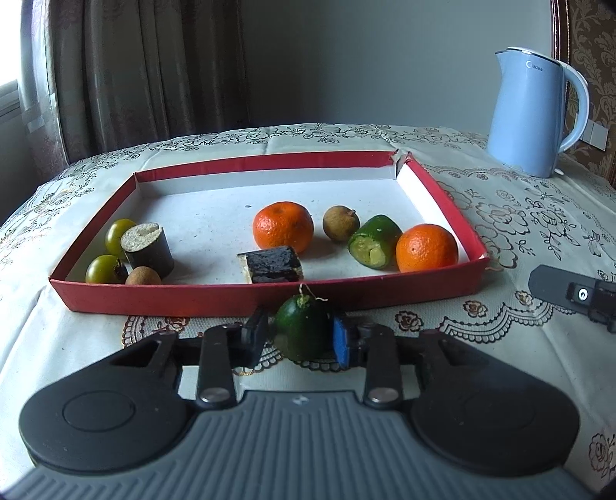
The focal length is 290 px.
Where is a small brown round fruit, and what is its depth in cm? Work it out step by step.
Position in the image: (341, 221)
Opposite edges: (327, 236), (351, 209)
Apparent size = √((351 − 327)² + (236 − 209)²) = 36 px
Physical size ≈ 2.7 cm
Depth = focal length × physical size / apparent size = 290 × 2.7 / 36 = 21.8 cm
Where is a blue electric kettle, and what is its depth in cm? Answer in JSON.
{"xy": [524, 139], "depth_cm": 35.7}
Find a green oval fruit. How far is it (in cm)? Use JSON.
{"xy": [107, 269], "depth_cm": 16.1}
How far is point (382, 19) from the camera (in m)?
0.764
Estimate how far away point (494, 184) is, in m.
0.331
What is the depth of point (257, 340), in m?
0.105
